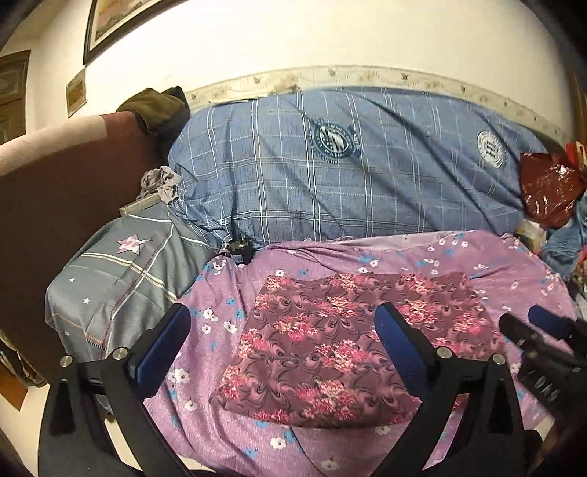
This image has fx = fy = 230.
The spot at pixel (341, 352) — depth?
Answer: 29.4 centimetres
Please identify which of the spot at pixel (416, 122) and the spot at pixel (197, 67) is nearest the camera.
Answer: the spot at pixel (416, 122)
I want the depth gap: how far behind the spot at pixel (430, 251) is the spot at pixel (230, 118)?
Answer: 10.6 centimetres
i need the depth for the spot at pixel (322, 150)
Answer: 56.9 centimetres
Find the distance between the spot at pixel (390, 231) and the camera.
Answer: 56.1 centimetres
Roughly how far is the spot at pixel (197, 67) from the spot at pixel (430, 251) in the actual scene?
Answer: 111.8 centimetres
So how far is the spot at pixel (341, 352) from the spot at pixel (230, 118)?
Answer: 66.7 centimetres
